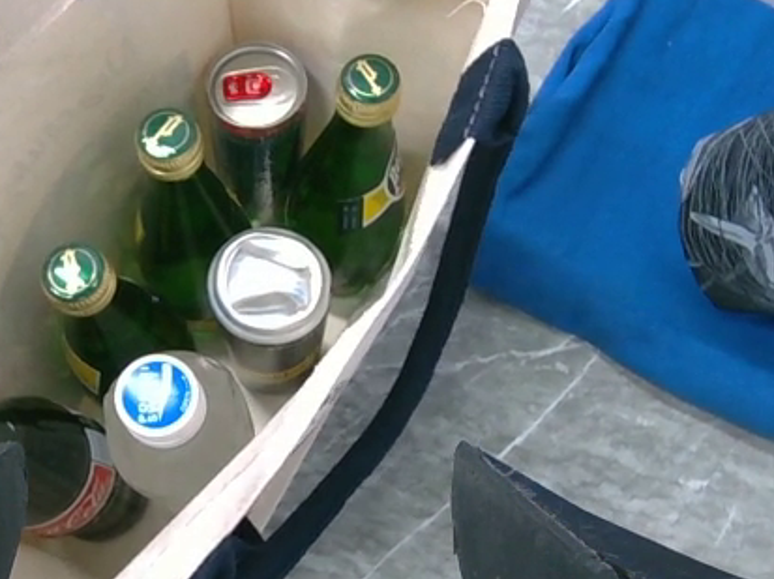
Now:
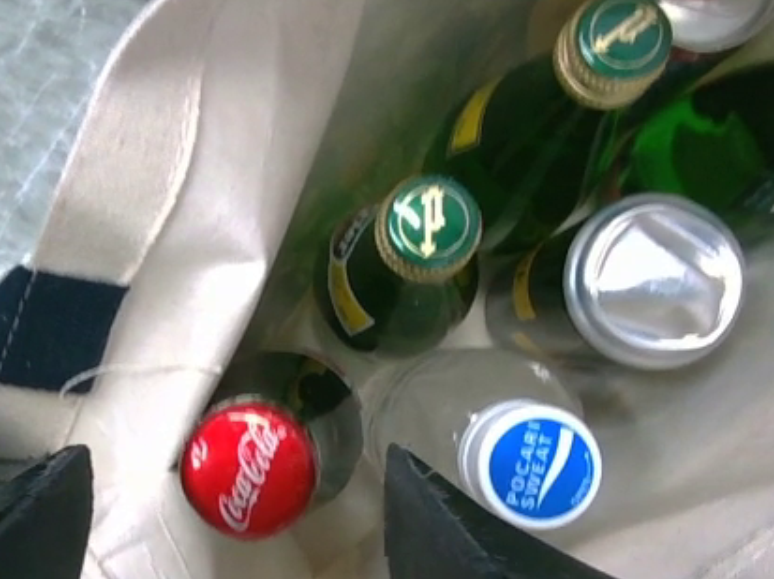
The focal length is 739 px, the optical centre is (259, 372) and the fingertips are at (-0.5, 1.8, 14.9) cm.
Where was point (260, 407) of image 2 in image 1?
out of view
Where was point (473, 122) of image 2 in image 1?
[139, 222]
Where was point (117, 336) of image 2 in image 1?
out of view
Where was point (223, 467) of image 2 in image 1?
out of view
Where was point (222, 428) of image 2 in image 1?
out of view
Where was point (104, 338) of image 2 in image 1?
out of view
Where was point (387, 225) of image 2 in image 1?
[45, 281]
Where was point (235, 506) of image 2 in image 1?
out of view
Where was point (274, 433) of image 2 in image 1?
out of view
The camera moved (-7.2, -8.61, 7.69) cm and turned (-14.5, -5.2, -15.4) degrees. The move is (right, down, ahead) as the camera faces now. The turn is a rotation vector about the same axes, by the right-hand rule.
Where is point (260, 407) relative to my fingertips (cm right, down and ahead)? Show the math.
In image 1: out of view, so can't triangulate
Estimated depth: about 14.5 cm
Right of the camera = (x - centre x) * depth / focal length = (260 - 259) * 14.5 / 739 = 0.0 cm
Down from the camera = (y - centre y) * depth / focal length = (407 - 372) * 14.5 / 739 = 0.7 cm
Offset = (right, down, depth) - fingertips = (0.0, 0.7, 14.5) - (-0.5, 1.8, 14.9) = (0.5, -1.1, -0.4) cm
Between the fingers? maybe
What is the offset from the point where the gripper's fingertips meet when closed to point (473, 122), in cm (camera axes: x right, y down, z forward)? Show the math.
In image 1: (139, 222)
Lens distortion: small
Without the rotation = (139, 222) rotated by (14.5, 5.2, 15.4) degrees = (273, -4)
Shift in x = 273 - 473 = -200 px
Pixels from centre = 273 - 259 = 14 px
Depth = (focal length * move right - pixels from centre * move ahead) / shift = (739 * (-7.2) - 14 * 7.69) / (-200) = (-5320.8 - 107.66) / (-200) = -5428.46 / (-200) = 27.1 cm
Right of the camera = (x - centre x) * depth / focal length = (473 - 259) * 27.1 / 739 = 7.8 cm
Down from the camera = (y - centre y) * depth / focal length = (122 - 372) * 27.1 / 739 = -9.2 cm
Offset = (right, down, depth) - fingertips = (7.8, -9.2, 27.1) - (-0.5, 1.8, 14.9) = (8.3, -11.0, 12.2) cm
Between the fingers? no
